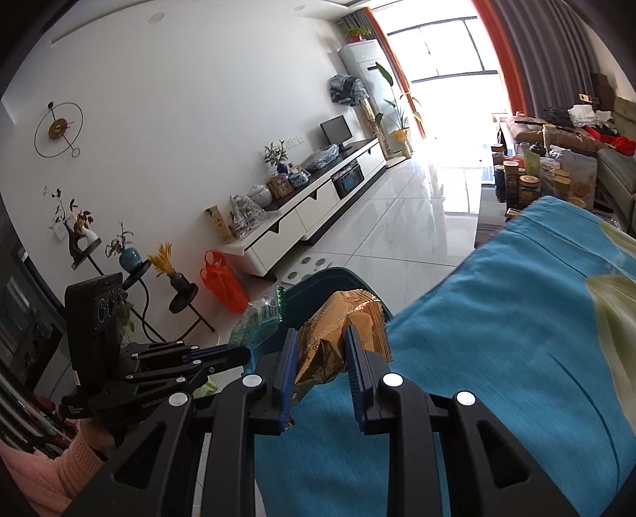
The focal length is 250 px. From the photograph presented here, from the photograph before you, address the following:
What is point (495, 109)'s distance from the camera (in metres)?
2.124

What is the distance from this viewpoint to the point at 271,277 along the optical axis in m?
1.836

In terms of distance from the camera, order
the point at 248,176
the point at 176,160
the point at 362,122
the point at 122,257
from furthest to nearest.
the point at 362,122, the point at 248,176, the point at 176,160, the point at 122,257

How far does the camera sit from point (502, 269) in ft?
0.571

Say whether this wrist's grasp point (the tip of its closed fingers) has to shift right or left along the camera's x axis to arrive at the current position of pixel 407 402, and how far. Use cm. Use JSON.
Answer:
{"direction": "right", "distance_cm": 2.5}

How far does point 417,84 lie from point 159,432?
160.51 inches

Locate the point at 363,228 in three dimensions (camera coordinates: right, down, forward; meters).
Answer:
(0.339, -0.368, 1.928)

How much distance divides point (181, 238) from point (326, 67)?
8.987 feet

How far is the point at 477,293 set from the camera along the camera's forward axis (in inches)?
6.89

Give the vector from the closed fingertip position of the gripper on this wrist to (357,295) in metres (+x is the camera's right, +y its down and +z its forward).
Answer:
(0.020, -0.025, 0.009)

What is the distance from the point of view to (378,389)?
0.250 ft

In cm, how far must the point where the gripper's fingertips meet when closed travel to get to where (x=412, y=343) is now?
8.3

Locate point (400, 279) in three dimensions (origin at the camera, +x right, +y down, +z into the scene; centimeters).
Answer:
(45.1, 2.7, 134.7)

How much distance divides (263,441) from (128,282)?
1.389 meters

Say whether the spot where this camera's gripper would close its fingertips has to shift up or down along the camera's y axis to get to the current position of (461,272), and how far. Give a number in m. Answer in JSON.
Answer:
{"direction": "up", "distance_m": 0.038}

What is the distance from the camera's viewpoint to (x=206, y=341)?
1.621m

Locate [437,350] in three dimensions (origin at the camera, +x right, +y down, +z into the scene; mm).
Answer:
(83, 54, 155)

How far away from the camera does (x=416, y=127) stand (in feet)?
9.383

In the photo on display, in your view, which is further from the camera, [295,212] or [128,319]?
[295,212]

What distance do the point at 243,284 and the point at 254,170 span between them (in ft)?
3.299

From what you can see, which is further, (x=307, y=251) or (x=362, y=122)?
(x=362, y=122)

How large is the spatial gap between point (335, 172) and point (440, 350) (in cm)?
222.8

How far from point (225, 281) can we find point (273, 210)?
66.1cm

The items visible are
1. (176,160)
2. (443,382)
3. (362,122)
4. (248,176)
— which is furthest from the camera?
(362,122)

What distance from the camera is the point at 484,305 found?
16.2 centimetres

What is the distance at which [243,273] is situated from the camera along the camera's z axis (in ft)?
6.158

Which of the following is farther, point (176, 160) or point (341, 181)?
point (341, 181)
